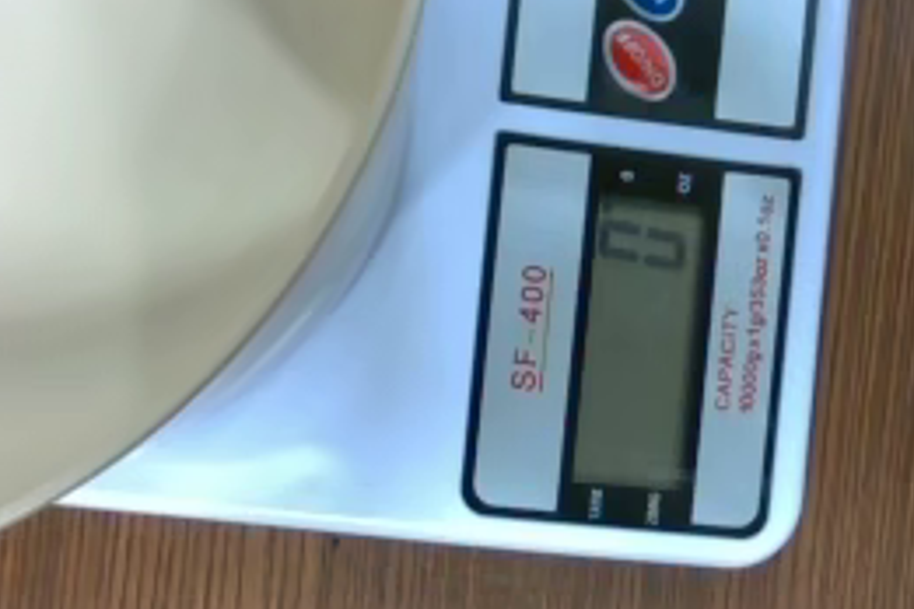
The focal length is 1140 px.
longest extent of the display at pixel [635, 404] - 5.1 centimeters.
